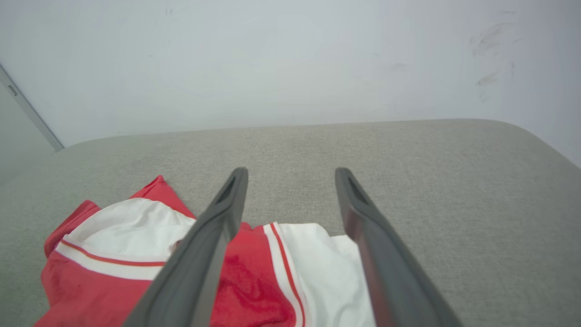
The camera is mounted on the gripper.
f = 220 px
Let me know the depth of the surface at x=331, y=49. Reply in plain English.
Somewhere near 0.527 m.
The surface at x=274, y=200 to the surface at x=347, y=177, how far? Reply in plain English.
0.201 m or so.
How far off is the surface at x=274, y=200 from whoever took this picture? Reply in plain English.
Roughly 0.287 m from the viewpoint.
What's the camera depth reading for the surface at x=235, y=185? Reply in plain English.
About 0.093 m from the camera.
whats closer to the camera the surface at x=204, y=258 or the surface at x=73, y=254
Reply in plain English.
Pretty sure it's the surface at x=204, y=258.
